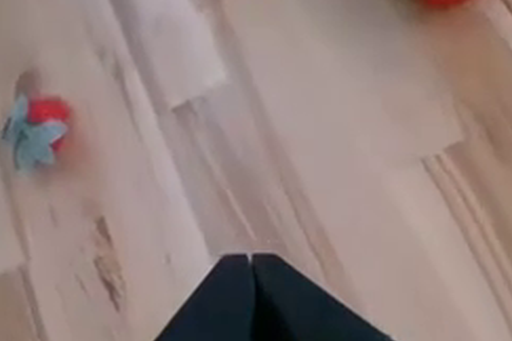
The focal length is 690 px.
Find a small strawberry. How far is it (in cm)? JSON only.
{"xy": [36, 123], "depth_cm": 35.7}
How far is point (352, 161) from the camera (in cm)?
31.5
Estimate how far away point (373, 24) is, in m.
0.339
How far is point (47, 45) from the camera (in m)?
0.406
